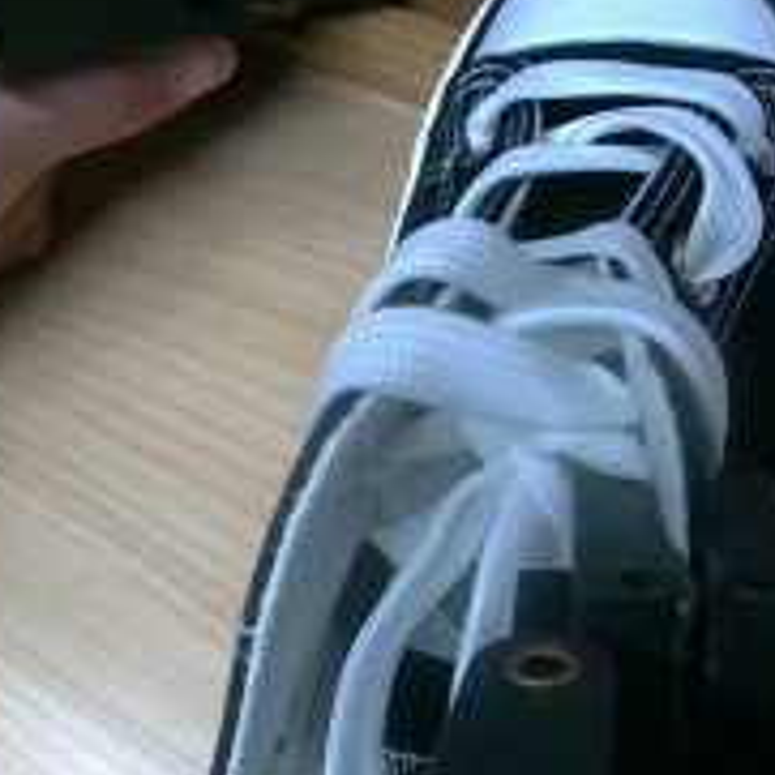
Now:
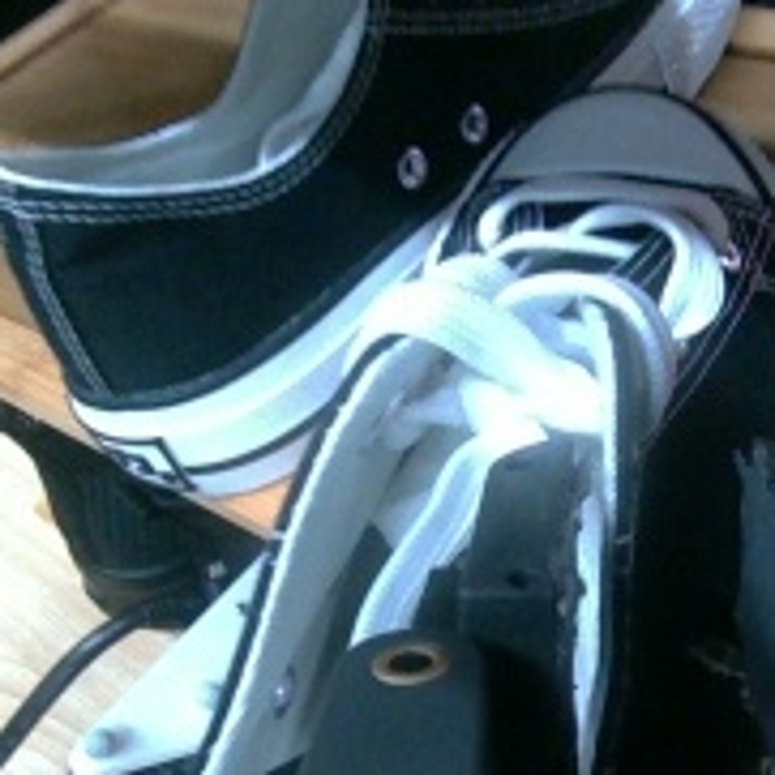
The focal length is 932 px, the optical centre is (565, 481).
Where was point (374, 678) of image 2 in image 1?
on the gripper
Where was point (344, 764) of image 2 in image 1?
on the gripper
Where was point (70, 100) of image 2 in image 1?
out of view
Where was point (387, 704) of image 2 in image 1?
on the gripper
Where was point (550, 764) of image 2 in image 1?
on the gripper
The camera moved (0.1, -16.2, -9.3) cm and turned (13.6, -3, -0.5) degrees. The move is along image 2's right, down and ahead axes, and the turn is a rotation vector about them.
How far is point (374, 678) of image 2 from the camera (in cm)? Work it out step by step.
In image 1: it moves with the camera, so can't triangulate
Estimated depth ≈ 7.2 cm
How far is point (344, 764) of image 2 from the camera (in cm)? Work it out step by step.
In image 1: it moves with the camera, so can't triangulate
Estimated depth ≈ 6.3 cm
